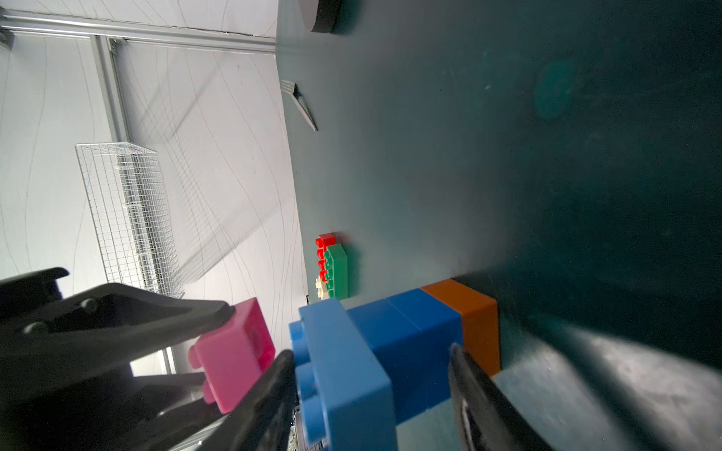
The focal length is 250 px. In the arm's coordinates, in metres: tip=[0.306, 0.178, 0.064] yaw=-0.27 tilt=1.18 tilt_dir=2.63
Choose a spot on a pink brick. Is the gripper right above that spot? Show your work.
Pink brick: pixel (234, 353)
Going straight down, the gripper lands at: (480, 328)
Error right in the picture ~ -0.027 m
Error up in the picture ~ 0.001 m
Picture right, in the arm's axes = (cos(yaw), sin(yaw)) = (cos(-0.27), sin(-0.27)) = (0.964, -0.267)
Picture up, in the arm's axes = (-sin(yaw), cos(yaw)) = (0.267, 0.964)
Move = error right * picture right + error up * picture up = -0.027 * (0.964, -0.267) + 0.001 * (0.267, 0.964) = (-0.026, 0.008) m
Target = tip + move = (0.306, 0.178) + (-0.026, 0.008) = (0.280, 0.186) m
Distance to move = sqrt((-0.026)**2 + 0.008**2) = 0.027 m
Lined up (within 0.02 m)? 0.027 >= 0.02, so no
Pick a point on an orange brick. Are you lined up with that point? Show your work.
Orange brick: pixel (475, 306)
Going straight down, the gripper lands at: (480, 328)
Error right in the picture ~ 0.005 m
Error up in the picture ~ 0.017 m
Picture right, in the arm's axes = (cos(yaw), sin(yaw)) = (cos(-0.27), sin(-0.27)) = (0.964, -0.267)
Picture up, in the arm's axes = (-sin(yaw), cos(yaw)) = (0.267, 0.964)
Move = error right * picture right + error up * picture up = 0.005 * (0.964, -0.267) + 0.017 * (0.267, 0.964) = (0.009, 0.015) m
Target = tip + move = (0.306, 0.178) + (0.009, 0.015) = (0.315, 0.193) m
Distance to move = sqrt(0.009**2 + 0.015**2) = 0.017 m
Lined up (within 0.02 m)? 0.017 < 0.02, so yes
